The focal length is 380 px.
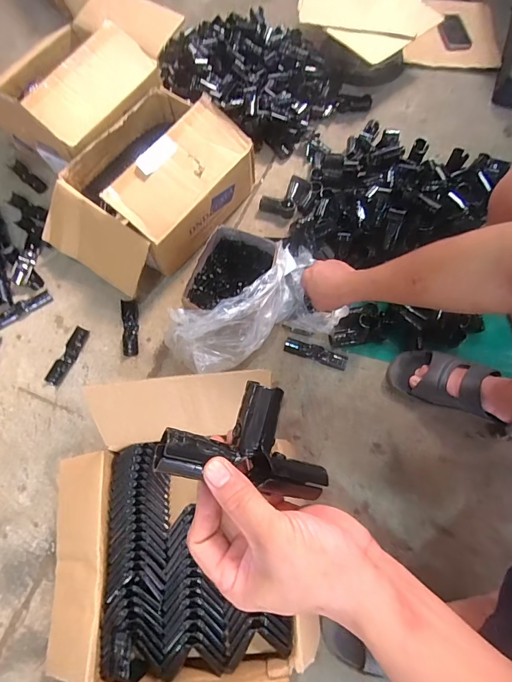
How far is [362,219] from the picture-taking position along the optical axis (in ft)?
2.523

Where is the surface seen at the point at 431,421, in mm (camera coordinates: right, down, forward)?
(335, 154, 734)

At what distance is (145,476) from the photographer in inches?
23.97

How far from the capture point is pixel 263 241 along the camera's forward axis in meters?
0.780

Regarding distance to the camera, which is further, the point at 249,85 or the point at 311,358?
the point at 249,85

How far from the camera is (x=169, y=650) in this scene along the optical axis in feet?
1.731

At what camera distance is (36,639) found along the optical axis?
629 millimetres

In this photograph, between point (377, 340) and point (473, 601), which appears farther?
point (377, 340)

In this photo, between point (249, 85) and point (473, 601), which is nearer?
point (473, 601)

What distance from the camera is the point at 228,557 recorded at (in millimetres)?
269

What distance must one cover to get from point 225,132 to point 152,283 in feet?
1.133

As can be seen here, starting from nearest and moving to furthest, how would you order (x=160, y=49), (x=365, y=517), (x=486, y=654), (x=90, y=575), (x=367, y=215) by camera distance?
(x=486, y=654), (x=90, y=575), (x=365, y=517), (x=367, y=215), (x=160, y=49)

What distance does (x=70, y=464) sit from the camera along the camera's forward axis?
651 mm

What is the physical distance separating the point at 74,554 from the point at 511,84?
1.397m

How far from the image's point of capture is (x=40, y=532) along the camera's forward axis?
0.682 m

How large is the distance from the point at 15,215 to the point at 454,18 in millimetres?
1332

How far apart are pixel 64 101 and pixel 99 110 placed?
0.076 metres

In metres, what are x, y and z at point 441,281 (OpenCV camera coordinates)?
(0.212, -0.068, 0.437)

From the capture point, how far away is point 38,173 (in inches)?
38.35

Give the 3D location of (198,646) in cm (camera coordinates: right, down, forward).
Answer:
(-8.0, 42.5, 53.3)

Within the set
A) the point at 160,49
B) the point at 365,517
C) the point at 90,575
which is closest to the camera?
the point at 90,575

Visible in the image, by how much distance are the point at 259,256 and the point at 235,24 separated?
714mm

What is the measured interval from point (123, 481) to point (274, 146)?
81.8cm
